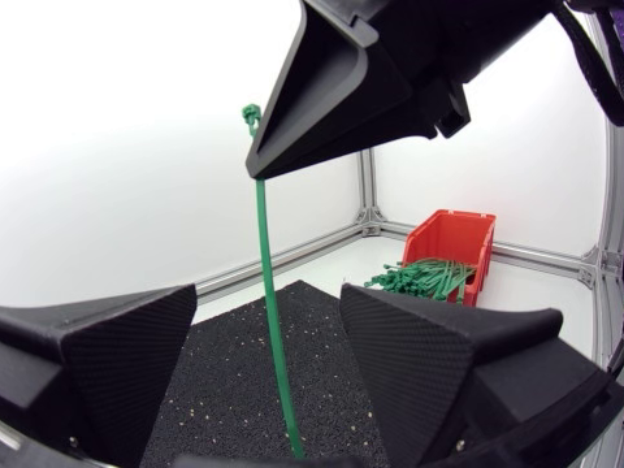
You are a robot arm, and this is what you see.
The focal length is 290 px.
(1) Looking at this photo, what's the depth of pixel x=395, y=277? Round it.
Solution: 43 centimetres from the camera.
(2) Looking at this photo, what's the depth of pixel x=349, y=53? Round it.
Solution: 9 centimetres from the camera.
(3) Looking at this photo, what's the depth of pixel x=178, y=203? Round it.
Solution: 55 centimetres from the camera.
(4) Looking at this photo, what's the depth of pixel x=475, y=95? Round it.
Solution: 57 centimetres from the camera.
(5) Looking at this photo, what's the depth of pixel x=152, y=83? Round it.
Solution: 46 centimetres from the camera.
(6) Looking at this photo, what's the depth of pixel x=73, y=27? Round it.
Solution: 31 centimetres from the camera.
